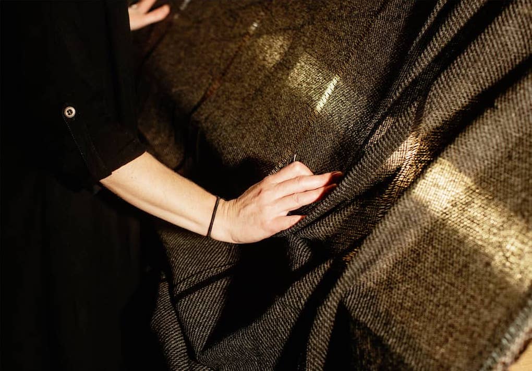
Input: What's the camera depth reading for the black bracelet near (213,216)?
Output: Approx. 68.8 cm.
